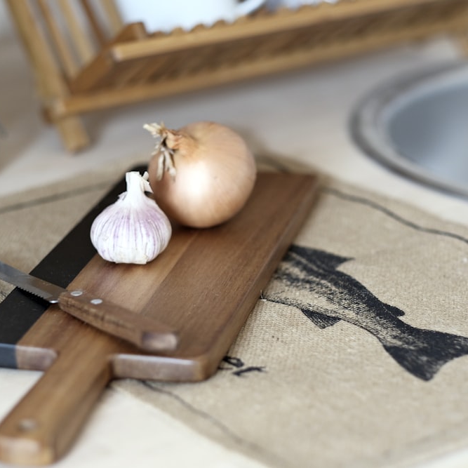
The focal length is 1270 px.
<question>Where along the depth axis is the onion, counting from the camera, in centimeters? Tell me briefly.</question>
<answer>Approximately 101 centimetres.</answer>
<question>What would you say the width of the purple streaked garlic is, in centimeters? Tell me briefly.</question>
<answer>Approximately 6 centimetres.</answer>
<question>how wide would u say the onion is
(Unit: centimeters) Answer in a sentence.</question>
<answer>I'd estimate 9 centimetres.</answer>
<question>The knife is how far from the camera, in centimeters? Tell me briefly.</question>
<answer>Roughly 91 centimetres from the viewpoint.</answer>
<question>Need depth of the purple streaked garlic from the camera. (Unit: centimeters) Tell me briefly.</question>
<answer>Somewhere near 97 centimetres.</answer>
